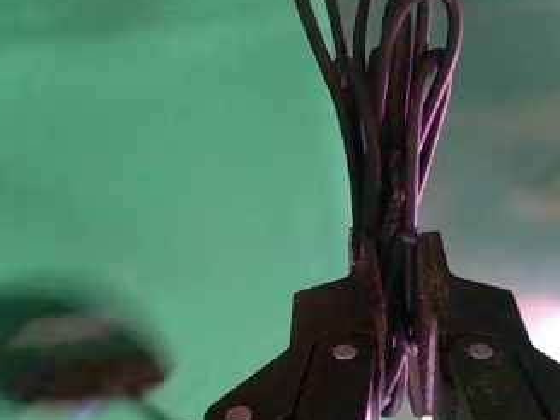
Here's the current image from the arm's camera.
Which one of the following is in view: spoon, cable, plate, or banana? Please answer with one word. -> Cable
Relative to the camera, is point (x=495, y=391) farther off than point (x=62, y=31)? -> No.
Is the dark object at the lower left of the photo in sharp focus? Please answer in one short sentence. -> No, the dark object at the lower left is blurred.
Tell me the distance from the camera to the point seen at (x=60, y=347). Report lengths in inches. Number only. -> 15.7
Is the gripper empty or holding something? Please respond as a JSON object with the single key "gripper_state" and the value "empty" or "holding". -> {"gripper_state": "holding"}
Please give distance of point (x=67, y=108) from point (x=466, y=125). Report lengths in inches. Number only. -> 10.6
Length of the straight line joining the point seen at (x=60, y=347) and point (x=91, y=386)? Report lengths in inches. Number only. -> 1.1
